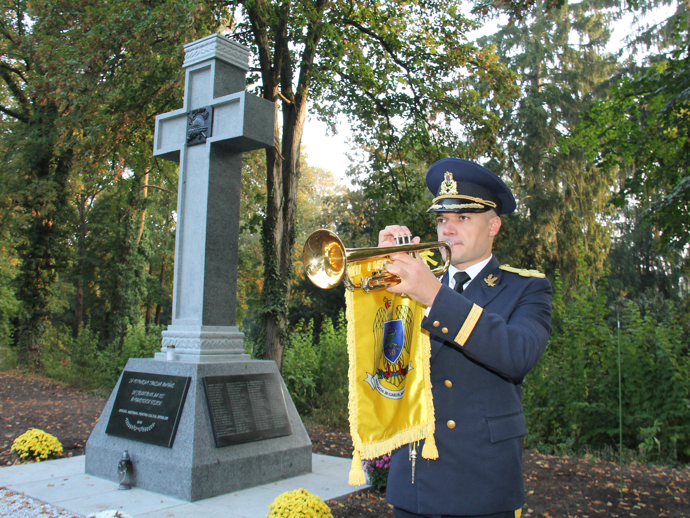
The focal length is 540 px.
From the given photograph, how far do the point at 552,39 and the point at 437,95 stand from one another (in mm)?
16456

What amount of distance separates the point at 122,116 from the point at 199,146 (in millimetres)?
5305

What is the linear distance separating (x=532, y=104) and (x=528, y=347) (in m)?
22.5

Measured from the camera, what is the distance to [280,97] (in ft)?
34.5

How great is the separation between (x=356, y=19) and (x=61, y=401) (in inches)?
391

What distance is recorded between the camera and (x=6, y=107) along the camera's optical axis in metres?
20.1

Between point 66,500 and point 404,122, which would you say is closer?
point 66,500

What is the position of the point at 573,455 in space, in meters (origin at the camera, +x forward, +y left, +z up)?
(7.21, -3.07, -2.64)

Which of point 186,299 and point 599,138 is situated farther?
point 599,138

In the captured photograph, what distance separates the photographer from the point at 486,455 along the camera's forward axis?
1999 mm

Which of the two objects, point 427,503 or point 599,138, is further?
point 599,138

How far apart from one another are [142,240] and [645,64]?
23.0m

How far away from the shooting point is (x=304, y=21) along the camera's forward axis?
9747 mm

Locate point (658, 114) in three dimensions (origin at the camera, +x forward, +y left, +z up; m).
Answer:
(8.92, -5.23, 2.41)

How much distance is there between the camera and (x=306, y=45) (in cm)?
1072

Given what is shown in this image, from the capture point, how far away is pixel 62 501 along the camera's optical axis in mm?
4529

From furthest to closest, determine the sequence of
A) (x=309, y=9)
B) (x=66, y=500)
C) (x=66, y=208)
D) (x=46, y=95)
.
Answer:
(x=66, y=208), (x=46, y=95), (x=309, y=9), (x=66, y=500)

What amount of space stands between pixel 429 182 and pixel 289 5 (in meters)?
8.38

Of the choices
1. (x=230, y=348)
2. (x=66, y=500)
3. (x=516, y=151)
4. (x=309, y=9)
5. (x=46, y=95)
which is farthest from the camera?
(x=516, y=151)

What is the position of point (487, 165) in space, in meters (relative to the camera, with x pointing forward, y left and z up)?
(23.32, -6.20, 4.06)

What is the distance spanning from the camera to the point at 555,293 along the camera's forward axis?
32.2ft

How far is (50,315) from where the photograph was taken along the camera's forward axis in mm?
17712

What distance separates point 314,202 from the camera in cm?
4261
